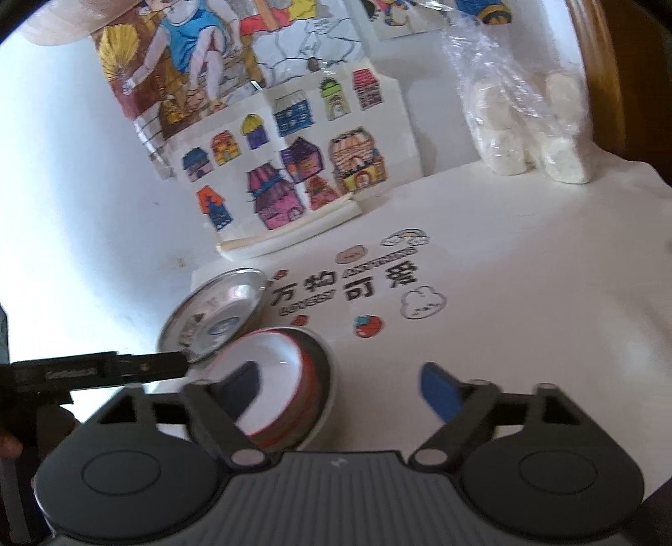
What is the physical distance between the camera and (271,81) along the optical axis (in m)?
0.36

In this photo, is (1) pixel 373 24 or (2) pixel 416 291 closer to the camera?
(2) pixel 416 291

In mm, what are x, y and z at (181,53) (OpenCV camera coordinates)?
(-232, -345, 309)

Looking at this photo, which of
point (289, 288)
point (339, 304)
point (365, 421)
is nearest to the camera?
point (365, 421)

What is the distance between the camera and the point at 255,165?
439mm

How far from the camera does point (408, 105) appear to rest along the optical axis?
15.92 inches

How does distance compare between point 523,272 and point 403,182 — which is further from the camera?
point 403,182

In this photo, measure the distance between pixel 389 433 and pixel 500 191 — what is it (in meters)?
0.34

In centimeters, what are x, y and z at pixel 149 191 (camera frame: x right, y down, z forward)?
(-32.2, -16.6, 43.3)

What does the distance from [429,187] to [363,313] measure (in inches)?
9.98

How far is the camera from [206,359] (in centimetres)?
28.4

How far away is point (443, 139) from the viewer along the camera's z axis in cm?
43.7

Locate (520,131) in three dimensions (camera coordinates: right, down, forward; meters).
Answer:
(0.245, -0.217, 0.333)

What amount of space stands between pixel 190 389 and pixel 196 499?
0.165 ft

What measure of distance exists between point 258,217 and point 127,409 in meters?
0.45

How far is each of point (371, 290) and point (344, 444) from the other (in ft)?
0.54

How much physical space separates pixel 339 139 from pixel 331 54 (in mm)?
135

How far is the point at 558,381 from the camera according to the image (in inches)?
6.66

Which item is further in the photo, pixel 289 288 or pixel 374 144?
pixel 374 144

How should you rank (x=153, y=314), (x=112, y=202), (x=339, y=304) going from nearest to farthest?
(x=339, y=304) < (x=112, y=202) < (x=153, y=314)

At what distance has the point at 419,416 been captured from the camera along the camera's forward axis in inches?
7.79

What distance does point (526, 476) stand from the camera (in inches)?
1.73

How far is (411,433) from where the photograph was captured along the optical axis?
191mm
